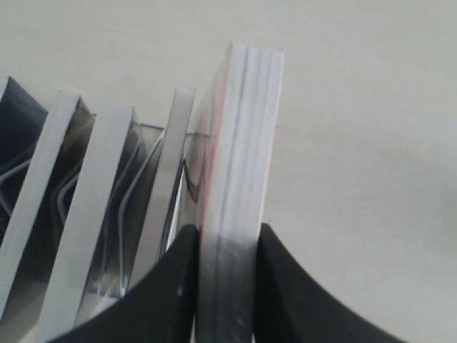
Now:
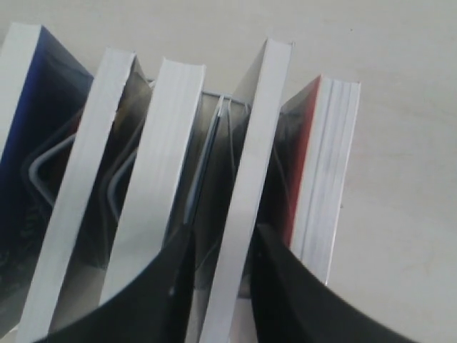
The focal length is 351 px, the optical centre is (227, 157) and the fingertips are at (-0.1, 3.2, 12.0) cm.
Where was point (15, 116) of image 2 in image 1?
out of view
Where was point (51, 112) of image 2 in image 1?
[12, 140]
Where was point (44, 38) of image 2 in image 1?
[10, 85]
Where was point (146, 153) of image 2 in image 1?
[86, 169]
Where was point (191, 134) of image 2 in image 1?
[127, 158]
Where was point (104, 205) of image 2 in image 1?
[54, 212]
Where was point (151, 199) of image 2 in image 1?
[90, 204]
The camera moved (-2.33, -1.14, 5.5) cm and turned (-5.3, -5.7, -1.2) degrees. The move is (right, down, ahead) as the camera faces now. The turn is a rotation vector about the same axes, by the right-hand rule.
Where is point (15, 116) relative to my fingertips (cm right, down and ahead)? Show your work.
Same point in image 1: out of view, so can't triangulate
Depth by eye: about 13.9 cm
Right of the camera = (x - centre x) * depth / focal length = (15 - 227) * 13.9 / 351 = -8.4 cm
Down from the camera = (y - centre y) * depth / focal length = (116 - 157) * 13.9 / 351 = -1.6 cm
From the fingertips = (right, down, depth) - fingertips = (-8.4, -1.6, 13.9) - (-0.1, 3.2, 12.0) = (-8.3, -4.8, 1.9) cm
Would the fingertips close on that exact spot? no
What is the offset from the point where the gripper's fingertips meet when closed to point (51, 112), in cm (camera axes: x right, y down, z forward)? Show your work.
Same point in image 1: (12, 140)
Lens distortion: small
Corrected for the turn = (12, 140) rotated by (5.3, 5.7, 1.2) degrees = (56, 105)
Parallax in y = 105 - 112 = -7 px, too small to triangulate
Depth by eye: about 16.8 cm
Right of the camera = (x - centre x) * depth / focal length = (51 - 227) * 16.8 / 351 = -8.4 cm
Down from the camera = (y - centre y) * depth / focal length = (112 - 157) * 16.8 / 351 = -2.2 cm
From the fingertips = (right, down, depth) - fingertips = (-8.4, -2.2, 16.8) - (-0.1, 3.2, 12.0) = (-8.3, -5.4, 4.8) cm
Would the fingertips close on that exact spot? no
